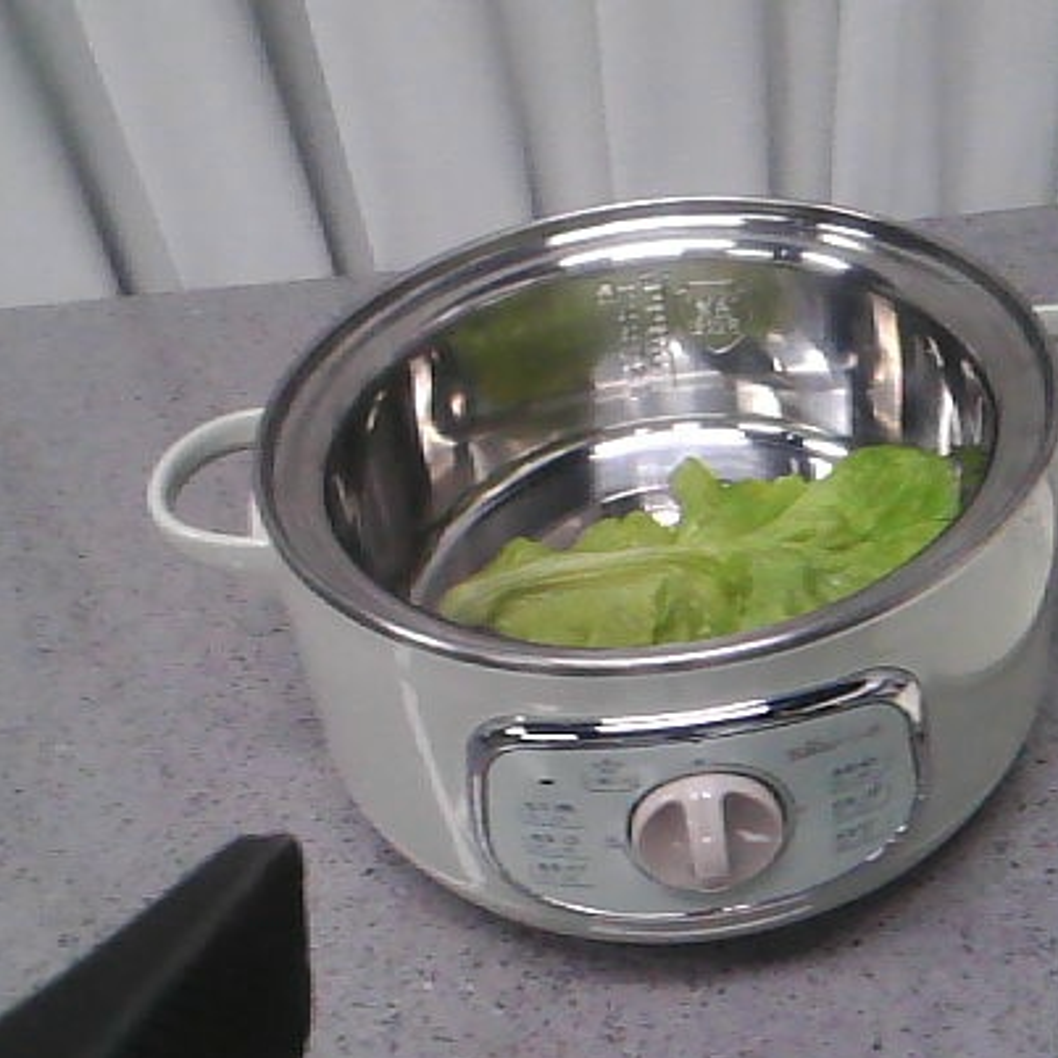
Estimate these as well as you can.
Tell me the distance between the camera and the single lettuce leaf at x=735, y=540. Use millimetres. Answer in JSON.
Answer:
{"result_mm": 424}
How wide must the gripper open to fit around the steel pot at x=393, y=711? Use millimetres. Answer in JSON.
Answer:
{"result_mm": 252}
How far off is the steel pot at x=393, y=711 from whoever took this picture? Use millimetres. Answer in JSON.
Answer:
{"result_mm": 339}
